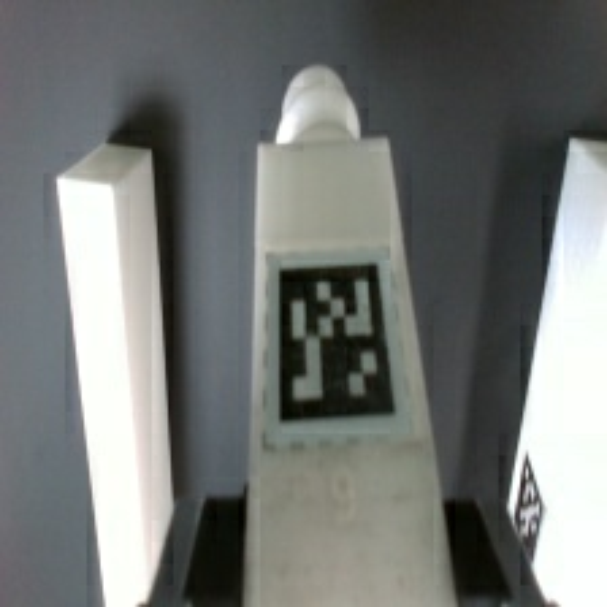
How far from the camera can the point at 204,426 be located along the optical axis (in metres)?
0.20

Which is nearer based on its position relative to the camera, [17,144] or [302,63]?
[302,63]

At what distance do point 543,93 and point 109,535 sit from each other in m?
0.20

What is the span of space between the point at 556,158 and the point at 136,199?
155 millimetres

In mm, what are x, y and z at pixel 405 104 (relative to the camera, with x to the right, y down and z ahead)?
(35, -40, 156)

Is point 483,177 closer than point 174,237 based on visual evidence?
Yes

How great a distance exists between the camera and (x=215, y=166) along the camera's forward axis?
0.17 meters

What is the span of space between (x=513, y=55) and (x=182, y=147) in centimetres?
12.3

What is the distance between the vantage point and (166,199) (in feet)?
0.58

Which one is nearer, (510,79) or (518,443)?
(510,79)

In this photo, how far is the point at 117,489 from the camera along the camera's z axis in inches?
6.93

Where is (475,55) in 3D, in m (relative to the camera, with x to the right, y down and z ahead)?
(0.058, -0.048, 0.150)

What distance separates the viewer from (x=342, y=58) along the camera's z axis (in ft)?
0.51

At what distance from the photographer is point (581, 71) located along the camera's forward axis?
146 mm

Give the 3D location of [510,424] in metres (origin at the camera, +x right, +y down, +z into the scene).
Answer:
(0.085, 0.030, 0.180)

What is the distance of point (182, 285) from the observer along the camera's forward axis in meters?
0.18

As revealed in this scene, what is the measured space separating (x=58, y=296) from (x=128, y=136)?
59 millimetres

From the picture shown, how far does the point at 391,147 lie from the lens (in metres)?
0.16

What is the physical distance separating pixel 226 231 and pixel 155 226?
30 millimetres

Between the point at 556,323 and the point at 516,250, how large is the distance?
0.068 ft

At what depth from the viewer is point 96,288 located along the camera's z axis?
15.7cm
